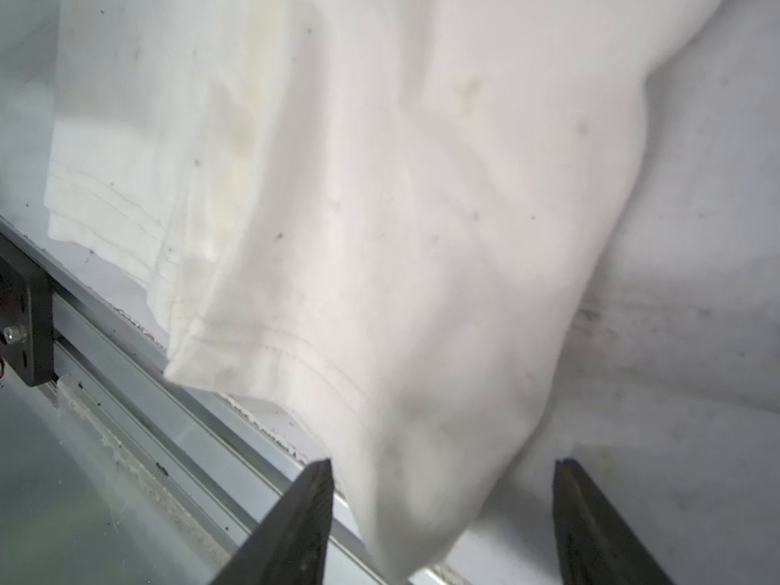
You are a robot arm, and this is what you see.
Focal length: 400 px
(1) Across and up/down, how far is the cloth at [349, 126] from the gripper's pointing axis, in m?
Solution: left 0.022 metres and up 0.068 metres
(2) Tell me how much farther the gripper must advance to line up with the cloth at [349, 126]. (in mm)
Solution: around 44 millimetres
